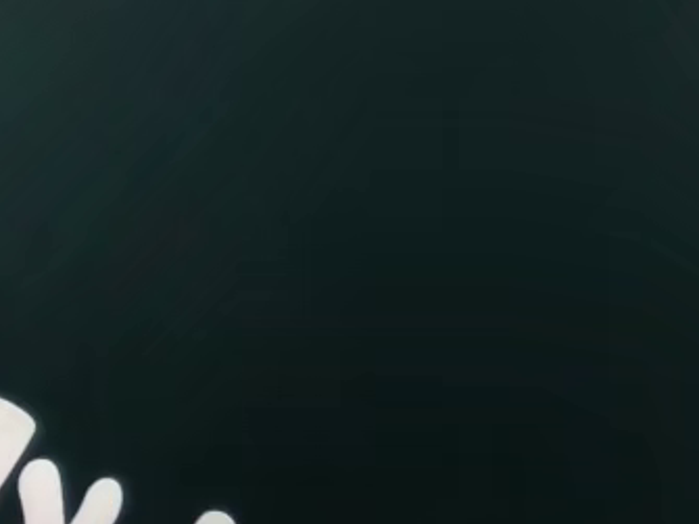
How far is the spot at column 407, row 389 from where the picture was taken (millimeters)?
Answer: 338
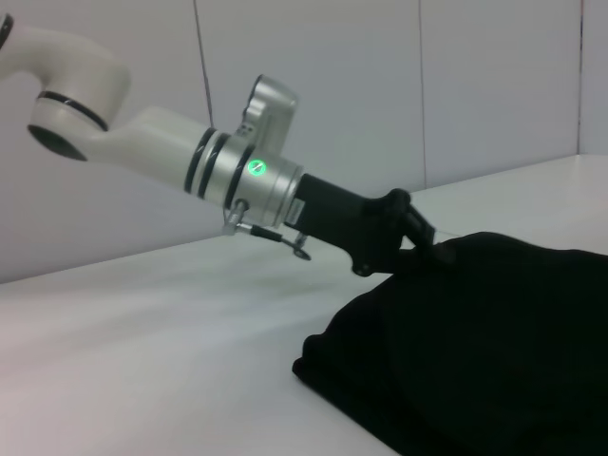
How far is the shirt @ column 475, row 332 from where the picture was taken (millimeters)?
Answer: 434
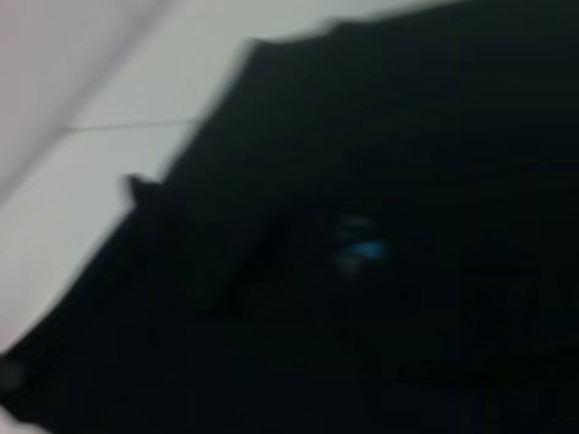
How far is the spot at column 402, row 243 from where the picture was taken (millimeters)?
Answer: 436
